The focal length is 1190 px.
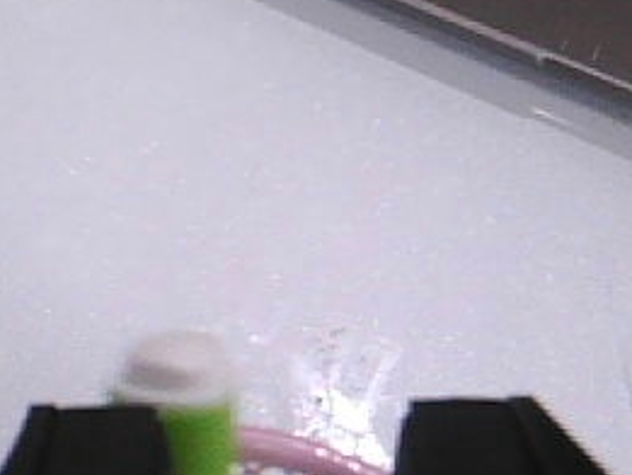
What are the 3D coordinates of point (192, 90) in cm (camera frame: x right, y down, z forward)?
(-3.6, -4.3, 34.5)

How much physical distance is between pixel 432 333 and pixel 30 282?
0.330ft

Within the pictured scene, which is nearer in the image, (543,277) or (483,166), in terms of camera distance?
(543,277)

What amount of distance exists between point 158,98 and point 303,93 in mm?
43

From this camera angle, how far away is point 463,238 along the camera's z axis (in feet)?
1.03

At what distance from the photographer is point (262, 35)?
363 millimetres

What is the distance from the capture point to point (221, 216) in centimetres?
31.4

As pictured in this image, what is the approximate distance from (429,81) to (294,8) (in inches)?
2.01

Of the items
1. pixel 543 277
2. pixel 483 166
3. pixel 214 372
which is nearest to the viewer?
pixel 214 372

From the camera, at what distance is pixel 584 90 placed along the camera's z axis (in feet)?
1.16

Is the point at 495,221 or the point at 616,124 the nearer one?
the point at 495,221

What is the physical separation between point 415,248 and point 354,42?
82 mm

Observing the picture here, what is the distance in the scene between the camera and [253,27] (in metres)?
0.36

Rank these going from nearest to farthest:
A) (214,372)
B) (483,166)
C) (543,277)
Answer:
(214,372), (543,277), (483,166)

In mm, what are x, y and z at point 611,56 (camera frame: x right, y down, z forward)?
(86, -53, 353)

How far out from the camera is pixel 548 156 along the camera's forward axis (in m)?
0.34

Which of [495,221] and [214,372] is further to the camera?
[495,221]

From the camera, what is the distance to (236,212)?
1.037 ft

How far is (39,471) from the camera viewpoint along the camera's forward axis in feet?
0.32

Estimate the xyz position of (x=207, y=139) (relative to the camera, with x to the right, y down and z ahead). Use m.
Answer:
(-0.031, -0.028, 0.333)

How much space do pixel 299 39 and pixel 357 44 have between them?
1.8 centimetres

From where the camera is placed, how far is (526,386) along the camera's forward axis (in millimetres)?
287

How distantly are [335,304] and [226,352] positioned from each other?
0.03m
